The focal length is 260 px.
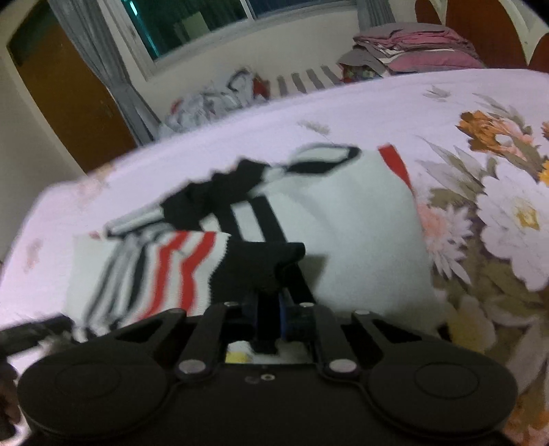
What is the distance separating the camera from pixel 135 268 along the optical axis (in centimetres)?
26.0

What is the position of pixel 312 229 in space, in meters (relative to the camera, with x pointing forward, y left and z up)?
(0.220, -0.037, 0.004)

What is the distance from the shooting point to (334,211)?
224mm

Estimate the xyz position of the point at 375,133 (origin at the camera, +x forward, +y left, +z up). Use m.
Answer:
(0.296, -0.138, 0.131)

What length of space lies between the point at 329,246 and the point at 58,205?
0.767 metres

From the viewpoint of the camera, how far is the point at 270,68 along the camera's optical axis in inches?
59.56

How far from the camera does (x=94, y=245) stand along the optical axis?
0.332m

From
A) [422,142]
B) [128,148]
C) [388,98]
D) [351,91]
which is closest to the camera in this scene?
[422,142]

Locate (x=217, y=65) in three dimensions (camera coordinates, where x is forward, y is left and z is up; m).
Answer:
(1.487, 0.371, 1.190)

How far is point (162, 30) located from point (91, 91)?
0.790 meters

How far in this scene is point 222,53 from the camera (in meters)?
1.428

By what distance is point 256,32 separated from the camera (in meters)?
1.326

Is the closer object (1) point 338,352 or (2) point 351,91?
(1) point 338,352

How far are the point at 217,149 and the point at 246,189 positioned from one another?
0.499 feet

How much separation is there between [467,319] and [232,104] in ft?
4.453

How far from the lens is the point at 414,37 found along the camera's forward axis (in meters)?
0.627

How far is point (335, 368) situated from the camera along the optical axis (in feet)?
0.180

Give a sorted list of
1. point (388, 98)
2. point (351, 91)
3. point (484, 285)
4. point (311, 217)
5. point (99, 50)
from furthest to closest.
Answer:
point (99, 50)
point (351, 91)
point (388, 98)
point (311, 217)
point (484, 285)

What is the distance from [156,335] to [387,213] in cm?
19.5

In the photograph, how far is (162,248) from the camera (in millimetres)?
257

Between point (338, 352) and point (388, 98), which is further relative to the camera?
point (388, 98)

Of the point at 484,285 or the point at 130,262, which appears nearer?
the point at 484,285

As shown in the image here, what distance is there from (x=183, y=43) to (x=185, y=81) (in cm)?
31.6
